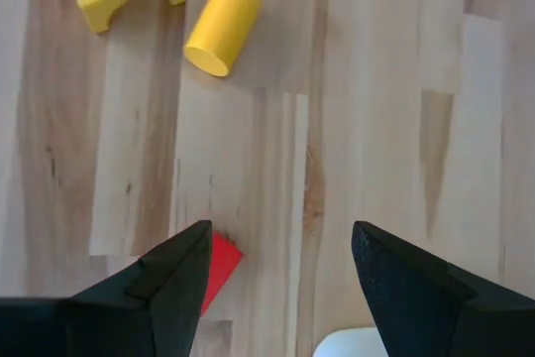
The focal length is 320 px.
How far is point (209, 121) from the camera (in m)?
0.20
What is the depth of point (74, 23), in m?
0.18
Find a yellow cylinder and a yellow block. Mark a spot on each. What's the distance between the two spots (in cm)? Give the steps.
Yellow cylinder: at (218, 38), depth ≈ 18.0 cm
Yellow block: at (99, 14), depth ≈ 17.4 cm
Difference across the image ≈ 6.5 cm
Depth difference = 18.0 - 17.4 = 0.6 cm
Distance = √(difference across the image² + depth difference²) = √(6.5² + 0.6²) = 6.5 cm
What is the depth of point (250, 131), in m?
0.21
